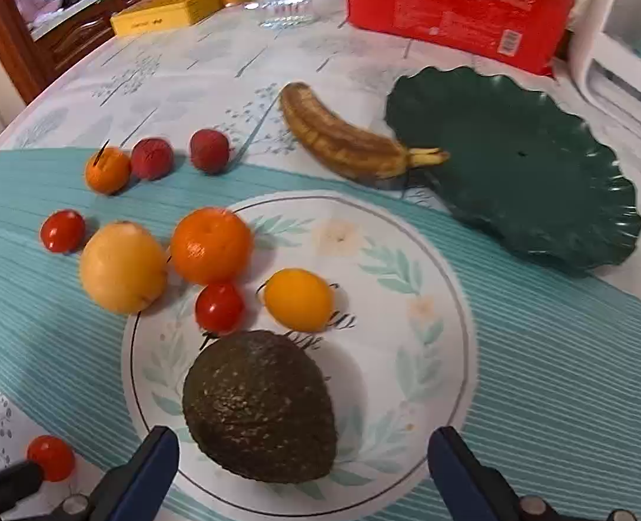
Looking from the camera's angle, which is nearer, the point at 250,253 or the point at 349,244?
the point at 250,253

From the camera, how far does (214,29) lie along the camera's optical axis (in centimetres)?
45.1

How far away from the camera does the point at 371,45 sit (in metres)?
0.395

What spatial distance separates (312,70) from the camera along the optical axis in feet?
1.147

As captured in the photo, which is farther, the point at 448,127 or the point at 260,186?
the point at 448,127

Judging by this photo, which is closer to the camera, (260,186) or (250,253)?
(250,253)

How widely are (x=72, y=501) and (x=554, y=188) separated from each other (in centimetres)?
34.1

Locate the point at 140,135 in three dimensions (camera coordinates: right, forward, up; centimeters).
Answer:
(-16.6, 29.9, 12.6)

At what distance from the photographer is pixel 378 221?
23.3 centimetres

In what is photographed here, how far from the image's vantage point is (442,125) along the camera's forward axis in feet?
0.924

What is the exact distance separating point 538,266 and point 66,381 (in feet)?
1.046

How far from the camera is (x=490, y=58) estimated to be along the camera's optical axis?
0.401 meters

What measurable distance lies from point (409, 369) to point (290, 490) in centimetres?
8.7

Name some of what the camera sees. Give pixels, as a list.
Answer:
- plate (420,457)

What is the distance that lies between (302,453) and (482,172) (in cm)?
23.5

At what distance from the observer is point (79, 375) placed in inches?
6.93

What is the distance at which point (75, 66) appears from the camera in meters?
0.462

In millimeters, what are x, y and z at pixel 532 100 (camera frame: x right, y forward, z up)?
(220, 305, 180)
